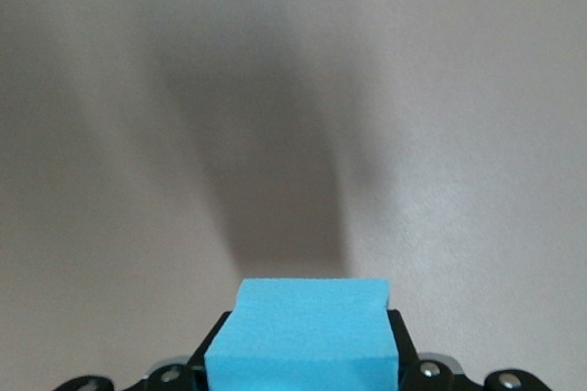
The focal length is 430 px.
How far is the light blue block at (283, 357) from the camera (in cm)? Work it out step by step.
Real span ≈ 5.3 cm
Opposite edges: (205, 357), (397, 357)
Apparent span = 397 − 205 = 192 px
Depth = focal length × real span / apparent span = 430 × 5.3 / 192 = 11.9 cm
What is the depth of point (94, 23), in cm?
24.6
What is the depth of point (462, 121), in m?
0.247
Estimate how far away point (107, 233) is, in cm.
25.9
